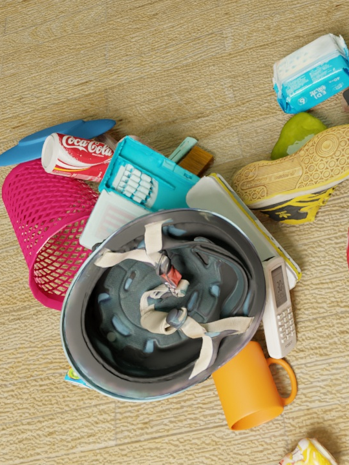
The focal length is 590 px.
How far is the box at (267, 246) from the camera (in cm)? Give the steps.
Edges: (193, 185), (301, 273)
Physical span ≈ 20.5 cm
Span in the image = √((301 - 193)² + (273 - 185)²) = 139 px
Depth = focal length × physical span / span in the image = 590 × 20.5 / 139 = 87.0 cm
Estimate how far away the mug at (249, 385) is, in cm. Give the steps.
Edges: (227, 424), (291, 368)
Physical span ≈ 11.8 cm
Span in the image = √((291 - 227)² + (424 - 368)²) = 85 px
Depth = focal length × physical span / span in the image = 590 × 11.8 / 85 = 81.9 cm
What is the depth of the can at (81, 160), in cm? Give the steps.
Edges: (42, 150), (108, 164)
Physical span ≈ 10.8 cm
Span in the image = √((108 - 42)² + (164 - 150)²) = 67 px
Depth = focal length × physical span / span in the image = 590 × 10.8 / 67 = 95.1 cm
